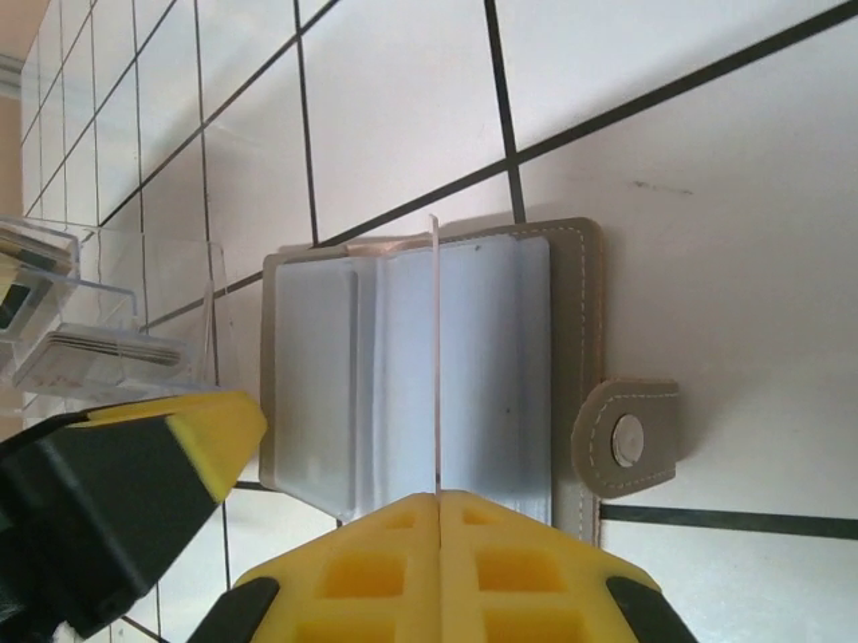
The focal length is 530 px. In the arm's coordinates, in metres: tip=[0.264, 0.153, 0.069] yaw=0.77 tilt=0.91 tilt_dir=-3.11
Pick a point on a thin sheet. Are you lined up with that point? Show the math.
Thin sheet: pixel (436, 363)
Spot straight below the gripper: (588, 476)
Gap right in the image ≈ -0.041 m
Gap up in the image ≈ 0.029 m
Image right, in the arm's axes = (cos(yaw), sin(yaw)) = (cos(0.77), sin(0.77)) = (0.718, 0.696)
Image up, in the arm's axes = (-sin(yaw), cos(yaw)) = (-0.696, 0.718)
Move = gap right × image right + gap up × image up = -0.041 × (0.718, 0.696) + 0.029 × (-0.696, 0.718) = (-0.050, -0.008) m
Target = tip + move = (0.264, 0.153) + (-0.050, -0.008) = (0.214, 0.145) m
Distance to move = √((-0.050)² + (-0.008)²) = 0.051 m
Lined up (within 0.02 m)? 0.051 ≥ 0.02, so no
